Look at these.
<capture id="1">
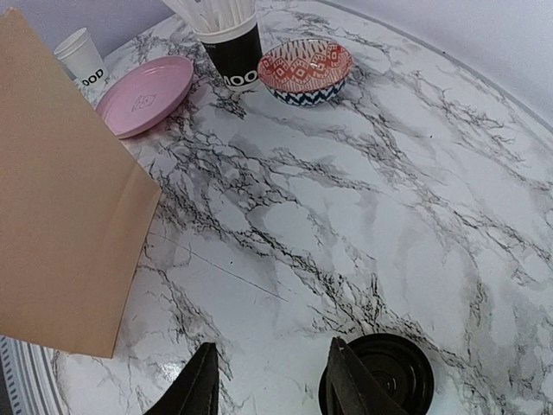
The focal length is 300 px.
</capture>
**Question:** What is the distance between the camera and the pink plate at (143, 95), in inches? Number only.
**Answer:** 18.4

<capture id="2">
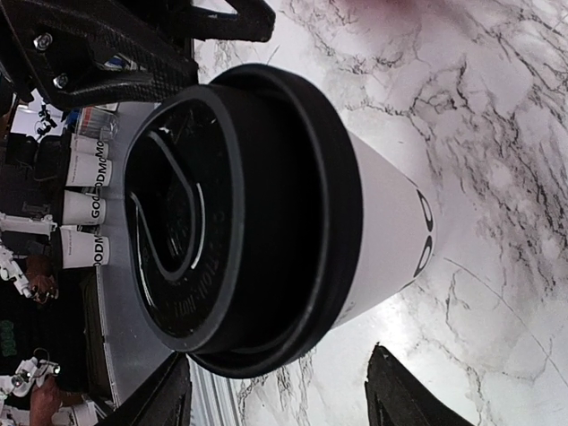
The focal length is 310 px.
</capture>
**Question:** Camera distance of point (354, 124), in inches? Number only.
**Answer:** 7.3

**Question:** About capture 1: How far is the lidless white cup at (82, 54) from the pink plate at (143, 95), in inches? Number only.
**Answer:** 8.3

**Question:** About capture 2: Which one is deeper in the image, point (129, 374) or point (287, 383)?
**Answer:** point (129, 374)

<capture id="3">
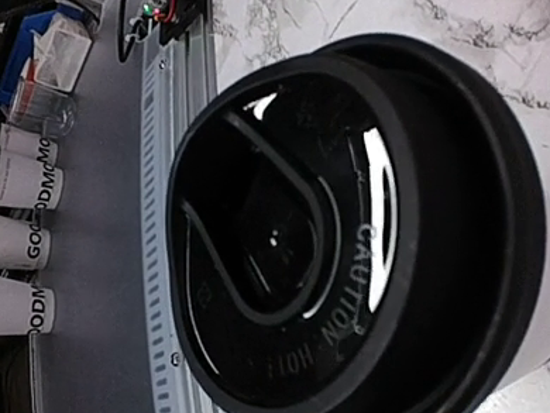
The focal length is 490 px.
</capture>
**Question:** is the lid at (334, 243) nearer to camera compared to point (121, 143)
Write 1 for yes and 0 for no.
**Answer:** 1

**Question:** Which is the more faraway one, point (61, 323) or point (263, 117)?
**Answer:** point (61, 323)

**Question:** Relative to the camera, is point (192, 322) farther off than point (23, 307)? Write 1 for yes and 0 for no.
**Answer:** 0

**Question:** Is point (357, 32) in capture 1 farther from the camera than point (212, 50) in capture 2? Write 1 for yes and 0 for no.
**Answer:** 1

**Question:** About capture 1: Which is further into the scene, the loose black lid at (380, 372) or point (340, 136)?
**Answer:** point (340, 136)

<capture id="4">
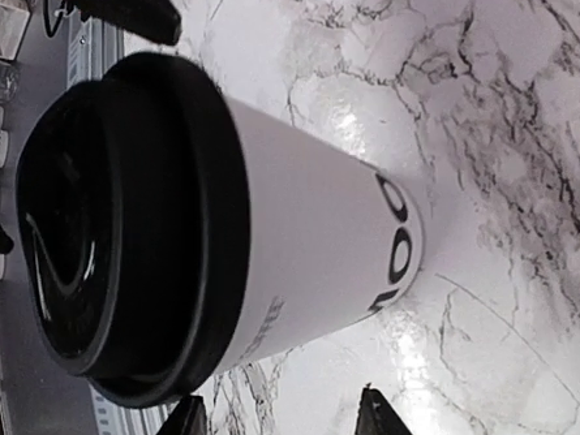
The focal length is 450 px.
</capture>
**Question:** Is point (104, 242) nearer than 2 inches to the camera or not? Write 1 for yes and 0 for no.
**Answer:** 0

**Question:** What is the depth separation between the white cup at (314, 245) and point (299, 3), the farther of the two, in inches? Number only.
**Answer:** 4.5

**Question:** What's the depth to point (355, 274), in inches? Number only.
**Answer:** 4.9

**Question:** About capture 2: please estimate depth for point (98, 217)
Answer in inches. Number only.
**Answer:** 24.0

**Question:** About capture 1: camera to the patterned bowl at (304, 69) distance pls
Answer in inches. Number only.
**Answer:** 15.1

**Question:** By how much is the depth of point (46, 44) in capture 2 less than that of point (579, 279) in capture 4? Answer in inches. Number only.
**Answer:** 2.1

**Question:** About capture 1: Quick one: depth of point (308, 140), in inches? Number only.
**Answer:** 13.4

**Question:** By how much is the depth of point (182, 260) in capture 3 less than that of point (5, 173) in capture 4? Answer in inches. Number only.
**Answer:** 19.0

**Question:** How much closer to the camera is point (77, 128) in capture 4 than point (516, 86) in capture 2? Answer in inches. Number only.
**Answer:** 1.1

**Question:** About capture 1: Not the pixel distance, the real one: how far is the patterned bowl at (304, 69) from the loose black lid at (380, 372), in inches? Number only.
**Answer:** 14.6

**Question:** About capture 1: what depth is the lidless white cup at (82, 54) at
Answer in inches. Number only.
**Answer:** 19.1

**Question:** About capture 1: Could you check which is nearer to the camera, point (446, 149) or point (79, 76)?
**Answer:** point (446, 149)

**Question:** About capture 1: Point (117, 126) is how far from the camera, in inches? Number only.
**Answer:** 17.3

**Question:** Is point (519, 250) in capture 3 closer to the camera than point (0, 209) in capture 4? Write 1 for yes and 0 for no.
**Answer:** 1

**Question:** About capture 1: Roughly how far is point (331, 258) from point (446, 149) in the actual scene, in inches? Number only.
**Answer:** 7.3

